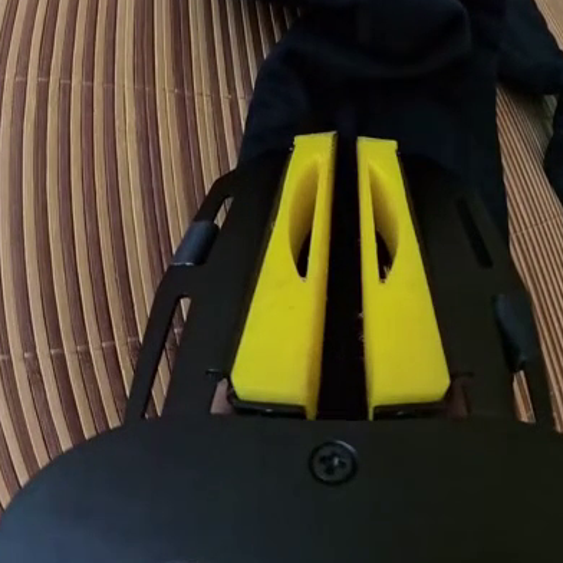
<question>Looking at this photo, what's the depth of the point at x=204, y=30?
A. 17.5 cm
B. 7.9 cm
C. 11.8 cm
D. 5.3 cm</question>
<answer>A. 17.5 cm</answer>
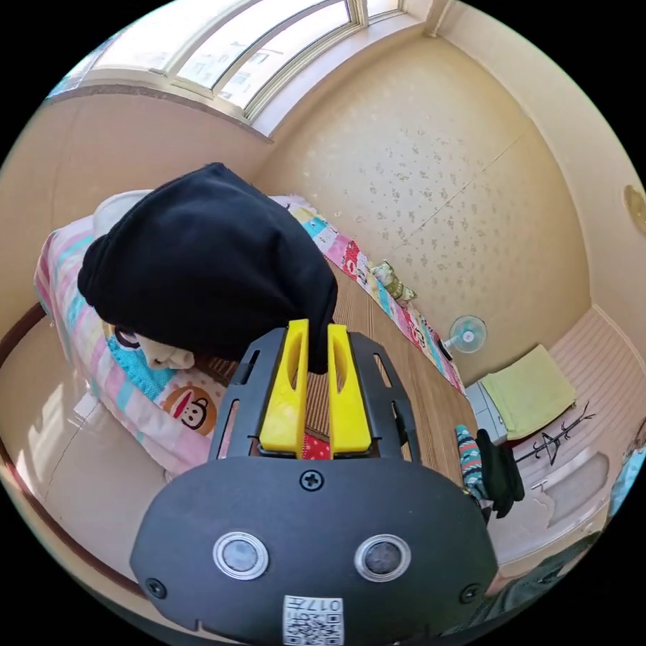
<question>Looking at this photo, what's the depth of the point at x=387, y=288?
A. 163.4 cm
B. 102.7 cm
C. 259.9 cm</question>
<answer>A. 163.4 cm</answer>
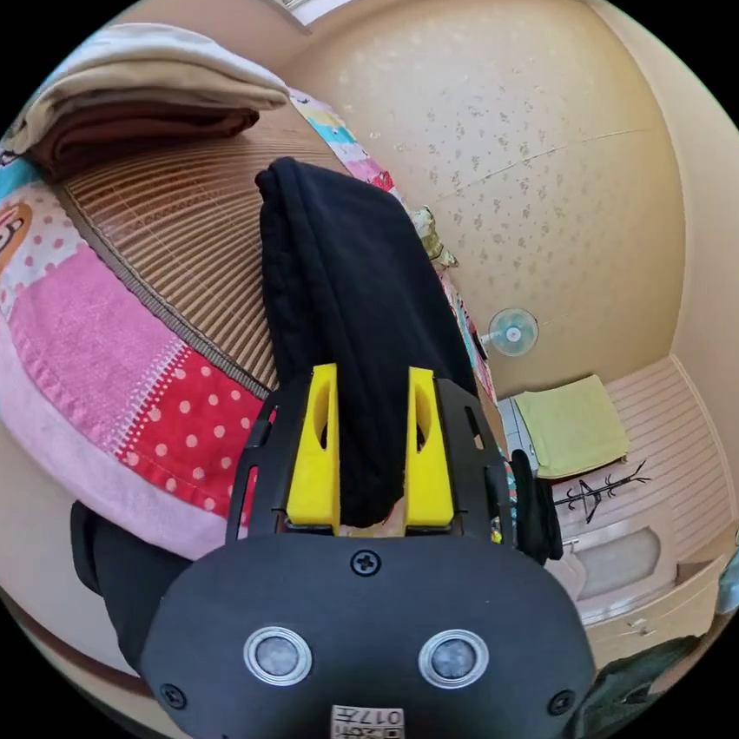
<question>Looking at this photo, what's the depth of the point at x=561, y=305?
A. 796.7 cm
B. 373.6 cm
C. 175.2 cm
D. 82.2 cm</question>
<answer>C. 175.2 cm</answer>
